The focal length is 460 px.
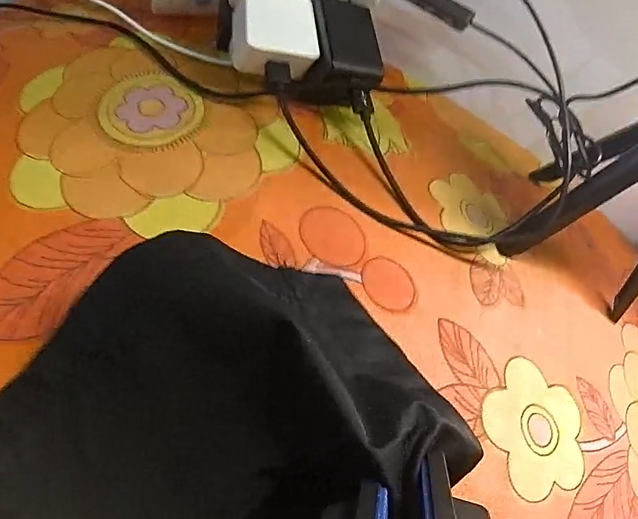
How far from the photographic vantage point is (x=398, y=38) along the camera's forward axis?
317 millimetres

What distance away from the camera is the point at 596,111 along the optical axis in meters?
0.295

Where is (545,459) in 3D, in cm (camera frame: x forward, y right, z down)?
(18.9, 11.1, 9.7)

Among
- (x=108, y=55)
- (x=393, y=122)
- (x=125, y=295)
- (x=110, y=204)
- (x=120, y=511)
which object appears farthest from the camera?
(x=393, y=122)

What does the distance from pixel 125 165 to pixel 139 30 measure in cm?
12.0

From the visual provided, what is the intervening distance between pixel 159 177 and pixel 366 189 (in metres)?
0.109

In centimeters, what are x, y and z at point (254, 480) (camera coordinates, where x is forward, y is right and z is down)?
(13.5, -2.3, 7.0)

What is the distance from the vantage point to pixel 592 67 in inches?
10.58

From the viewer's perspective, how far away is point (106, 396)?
0.139 m

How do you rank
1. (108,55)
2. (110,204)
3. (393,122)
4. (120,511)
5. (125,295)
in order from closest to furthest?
(120,511) → (125,295) → (110,204) → (108,55) → (393,122)

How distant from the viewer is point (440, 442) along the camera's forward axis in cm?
12.0

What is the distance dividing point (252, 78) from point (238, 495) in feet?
0.756

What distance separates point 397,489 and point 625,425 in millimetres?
213

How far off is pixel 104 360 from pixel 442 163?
23.3 centimetres

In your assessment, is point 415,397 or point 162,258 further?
point 162,258

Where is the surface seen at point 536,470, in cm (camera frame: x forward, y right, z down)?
(18.4, 10.3, 10.0)

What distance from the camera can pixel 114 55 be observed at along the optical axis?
9.83 inches

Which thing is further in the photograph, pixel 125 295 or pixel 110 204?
pixel 110 204

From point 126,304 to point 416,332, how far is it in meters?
0.127

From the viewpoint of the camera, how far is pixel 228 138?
0.235 metres

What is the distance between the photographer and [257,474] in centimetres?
13.5

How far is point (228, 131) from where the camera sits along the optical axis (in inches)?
9.37

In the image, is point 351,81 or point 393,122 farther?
point 393,122
